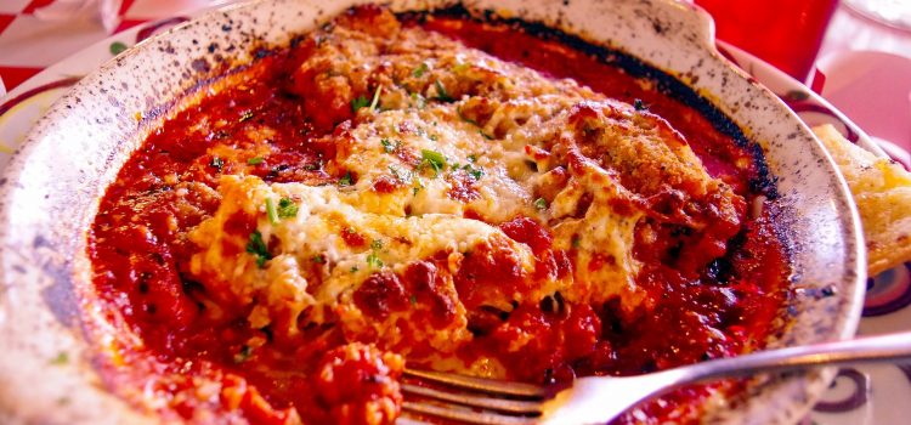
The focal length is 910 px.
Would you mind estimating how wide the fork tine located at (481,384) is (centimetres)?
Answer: 0.3 cm
